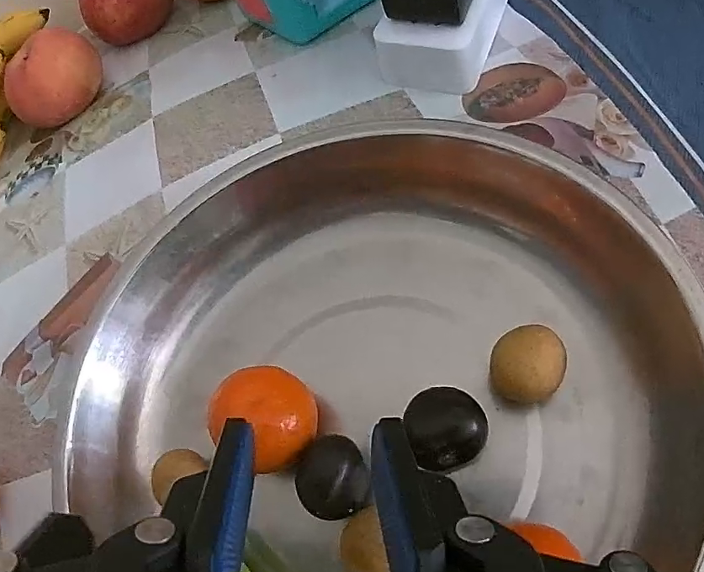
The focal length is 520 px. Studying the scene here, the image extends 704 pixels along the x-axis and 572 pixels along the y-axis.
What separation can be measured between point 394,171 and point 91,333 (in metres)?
0.13

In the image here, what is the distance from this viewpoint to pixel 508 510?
15.3cm

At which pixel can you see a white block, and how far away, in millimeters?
[440,55], 216 millimeters

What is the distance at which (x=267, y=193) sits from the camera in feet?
0.66

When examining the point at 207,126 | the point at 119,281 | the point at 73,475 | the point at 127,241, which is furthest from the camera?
the point at 207,126

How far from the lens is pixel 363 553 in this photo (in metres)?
0.14

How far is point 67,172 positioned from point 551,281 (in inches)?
10.87

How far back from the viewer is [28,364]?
22.5 centimetres

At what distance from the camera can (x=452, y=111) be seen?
0.754ft

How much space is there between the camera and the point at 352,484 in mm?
148

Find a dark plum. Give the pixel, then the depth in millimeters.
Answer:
[332,477], 147 millimeters

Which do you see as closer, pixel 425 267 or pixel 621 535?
pixel 621 535

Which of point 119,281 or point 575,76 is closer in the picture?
point 119,281

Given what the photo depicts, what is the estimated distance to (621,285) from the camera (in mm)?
158

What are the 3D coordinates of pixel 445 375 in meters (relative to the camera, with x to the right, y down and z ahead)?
(0.033, 0.031, 0.178)

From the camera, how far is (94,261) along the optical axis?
24.1cm

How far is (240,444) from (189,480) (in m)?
0.01

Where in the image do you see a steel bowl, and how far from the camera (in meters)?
[606, 195], 0.157 meters

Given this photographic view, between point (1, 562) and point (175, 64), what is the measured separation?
0.31 meters

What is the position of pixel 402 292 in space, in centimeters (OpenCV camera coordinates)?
(1.9, 0.2, 19.5)
